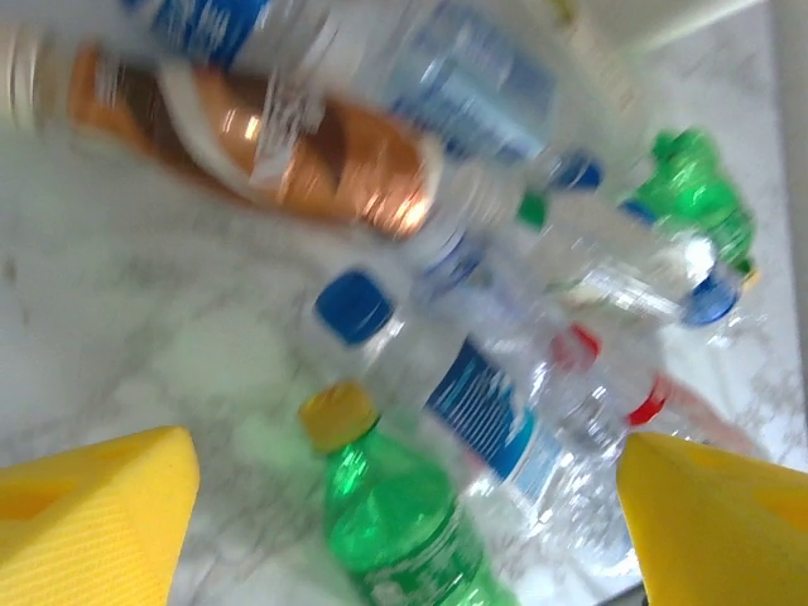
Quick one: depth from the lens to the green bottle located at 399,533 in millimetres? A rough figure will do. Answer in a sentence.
The depth at the green bottle located at 399,533 is 191 mm.
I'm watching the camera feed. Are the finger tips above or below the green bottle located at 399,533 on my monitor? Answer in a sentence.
In the photo, the finger tips are above the green bottle located at 399,533.
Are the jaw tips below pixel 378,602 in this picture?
No.
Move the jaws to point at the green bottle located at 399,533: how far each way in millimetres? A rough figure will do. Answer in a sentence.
Pointing the fingers straight at the green bottle located at 399,533 calls for a shift of 3 mm left and 100 mm down.
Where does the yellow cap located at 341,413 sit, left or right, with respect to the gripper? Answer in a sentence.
In this image, the yellow cap located at 341,413 sits on the gripper's left.
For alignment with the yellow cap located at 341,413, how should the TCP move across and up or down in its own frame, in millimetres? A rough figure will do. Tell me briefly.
Shift 27 mm left and 64 mm down.
